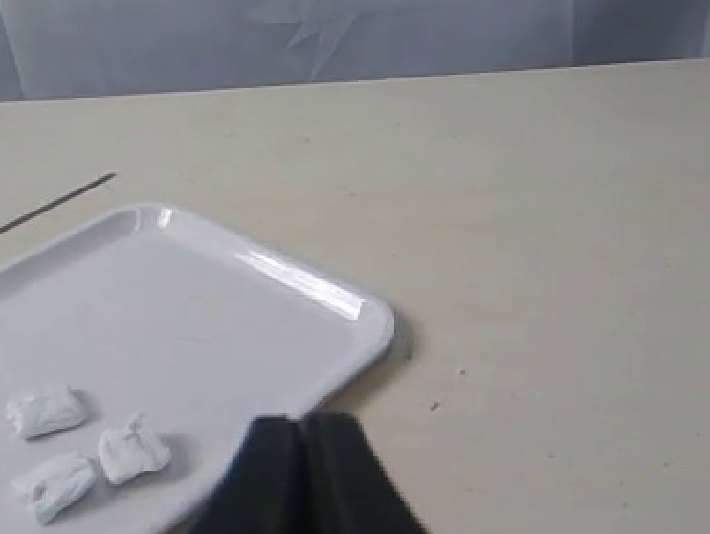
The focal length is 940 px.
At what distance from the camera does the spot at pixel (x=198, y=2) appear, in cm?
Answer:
75.8
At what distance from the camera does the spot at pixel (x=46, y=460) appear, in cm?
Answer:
37.2
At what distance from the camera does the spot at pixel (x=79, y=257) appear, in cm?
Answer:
49.2
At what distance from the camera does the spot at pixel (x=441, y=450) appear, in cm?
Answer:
37.4
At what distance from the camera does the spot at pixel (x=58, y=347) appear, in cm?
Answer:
43.0
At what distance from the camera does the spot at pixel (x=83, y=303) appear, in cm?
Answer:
45.8
